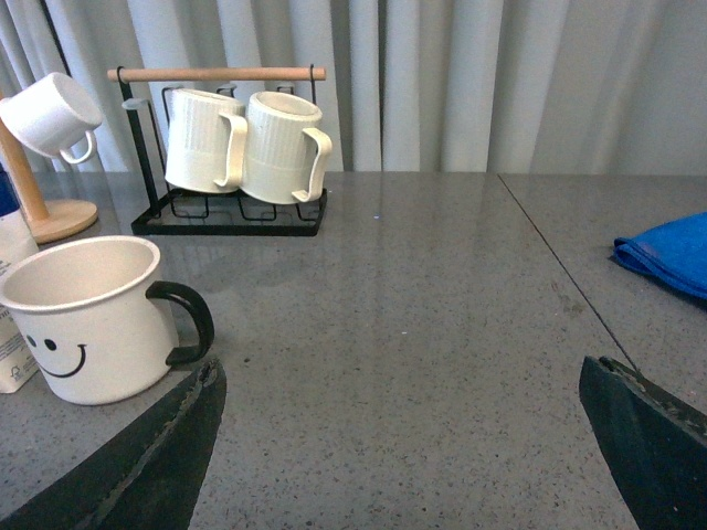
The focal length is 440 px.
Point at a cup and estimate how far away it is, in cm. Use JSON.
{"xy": [86, 300], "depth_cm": 25.0}
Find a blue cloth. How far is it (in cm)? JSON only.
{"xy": [668, 253], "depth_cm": 42.4}
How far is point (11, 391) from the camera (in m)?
0.307
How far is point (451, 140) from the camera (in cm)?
72.1
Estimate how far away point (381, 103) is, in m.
0.706
